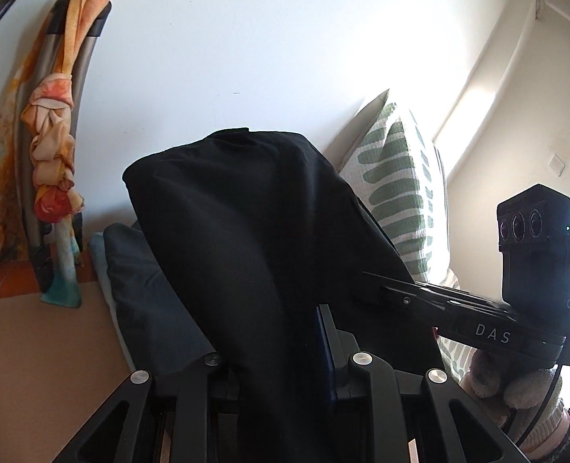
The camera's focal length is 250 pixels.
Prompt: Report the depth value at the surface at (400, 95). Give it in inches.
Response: Approximately 19.2 inches.

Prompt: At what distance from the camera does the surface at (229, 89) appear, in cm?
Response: Depth: 28.0 centimetres.

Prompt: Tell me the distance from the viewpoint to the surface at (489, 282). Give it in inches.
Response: About 39.9 inches from the camera.

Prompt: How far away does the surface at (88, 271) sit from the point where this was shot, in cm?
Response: Depth: 23.1 centimetres.

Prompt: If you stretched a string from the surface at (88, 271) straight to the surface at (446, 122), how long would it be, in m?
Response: Approximately 1.231 metres.

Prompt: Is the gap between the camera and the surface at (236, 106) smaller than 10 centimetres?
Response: nope

